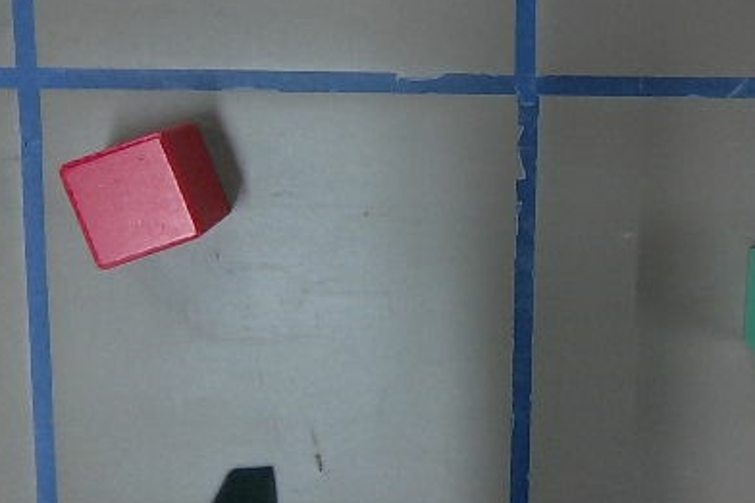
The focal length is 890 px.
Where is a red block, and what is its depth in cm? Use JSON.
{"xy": [149, 195], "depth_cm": 38.2}
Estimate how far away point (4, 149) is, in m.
0.43
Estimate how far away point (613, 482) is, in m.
0.46
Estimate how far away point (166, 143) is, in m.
0.39
